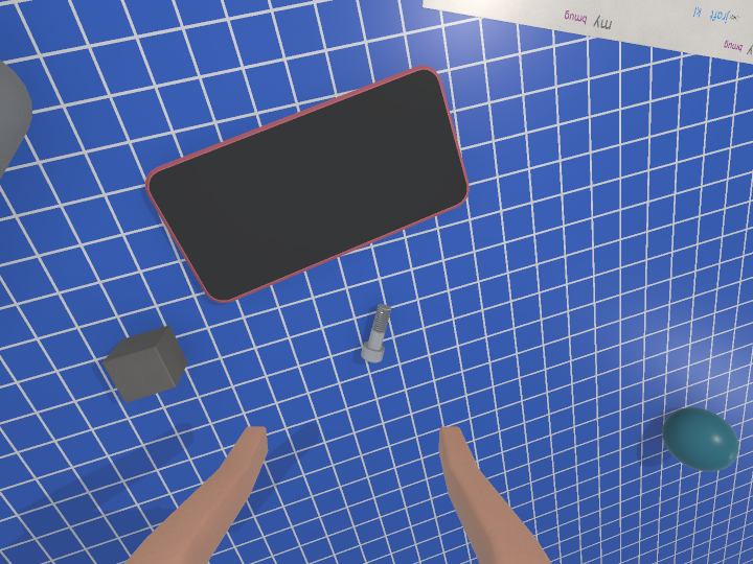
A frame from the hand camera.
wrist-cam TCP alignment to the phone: 2.1 cm to the left / 9.3 cm up
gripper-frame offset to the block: 9.7 cm to the left / 1.4 cm up / 3.6 cm forward
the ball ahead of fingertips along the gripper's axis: 10.4 cm
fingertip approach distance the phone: 6.4 cm
